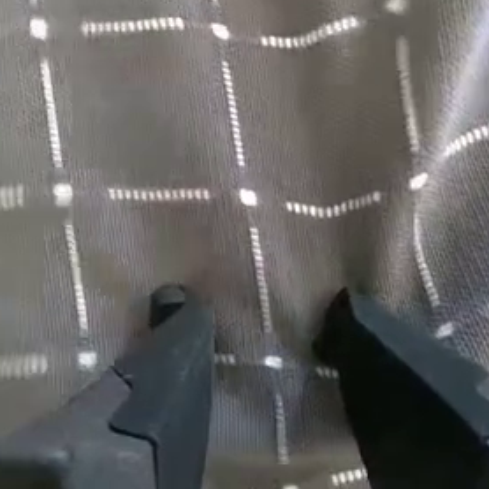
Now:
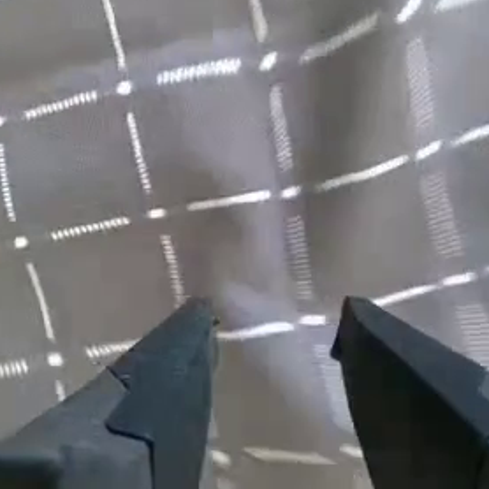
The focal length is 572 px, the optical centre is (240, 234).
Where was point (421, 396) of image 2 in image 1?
on the gripper
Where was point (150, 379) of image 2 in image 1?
on the gripper
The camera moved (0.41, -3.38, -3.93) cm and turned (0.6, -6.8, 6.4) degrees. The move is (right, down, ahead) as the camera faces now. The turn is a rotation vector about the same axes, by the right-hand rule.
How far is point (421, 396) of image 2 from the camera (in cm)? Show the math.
Match in image 1: it moves with the camera, so can't triangulate
Depth: about 7.0 cm
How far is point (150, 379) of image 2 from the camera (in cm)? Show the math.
Match in image 1: it moves with the camera, so can't triangulate
Depth: about 7.1 cm
